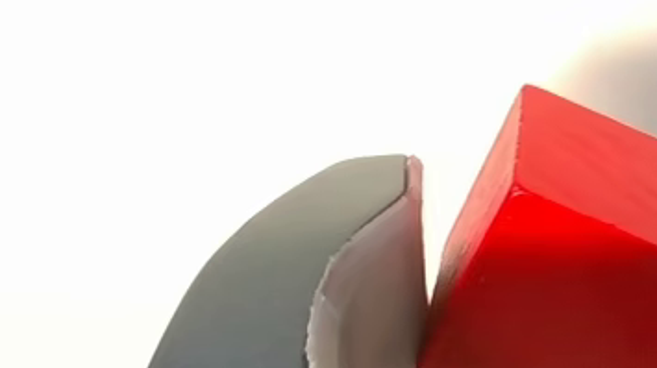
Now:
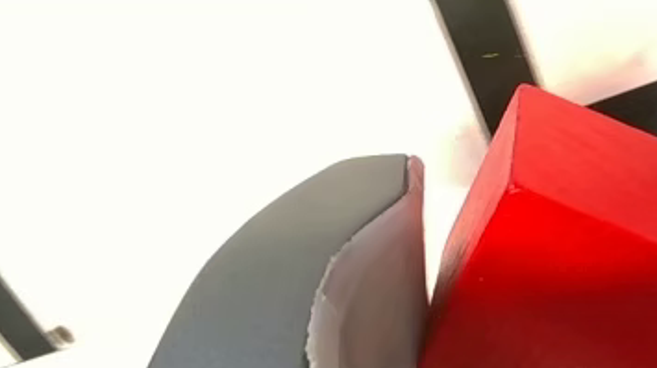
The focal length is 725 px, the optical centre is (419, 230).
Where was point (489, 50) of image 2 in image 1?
out of view
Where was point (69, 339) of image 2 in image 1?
out of view
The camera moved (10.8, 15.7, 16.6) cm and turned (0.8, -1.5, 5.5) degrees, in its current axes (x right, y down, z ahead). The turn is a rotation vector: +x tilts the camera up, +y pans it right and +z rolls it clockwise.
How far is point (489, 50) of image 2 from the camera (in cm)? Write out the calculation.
Same point in image 1: out of view, so can't triangulate
Depth ~ 18.3 cm
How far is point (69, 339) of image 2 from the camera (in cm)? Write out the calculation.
Same point in image 1: out of view, so can't triangulate
Depth ~ 25.1 cm
